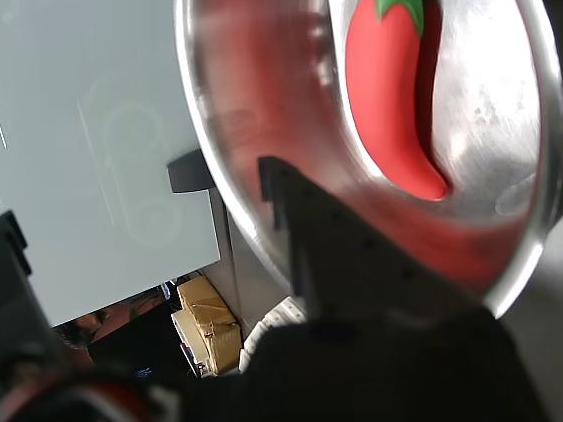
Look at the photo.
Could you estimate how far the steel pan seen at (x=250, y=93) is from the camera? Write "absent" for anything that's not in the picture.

approximately 250 mm

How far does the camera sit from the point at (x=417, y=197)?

approximately 243 mm

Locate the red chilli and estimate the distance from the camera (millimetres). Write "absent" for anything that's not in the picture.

(x=389, y=93), 212 mm

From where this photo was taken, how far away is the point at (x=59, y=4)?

approximately 360 mm

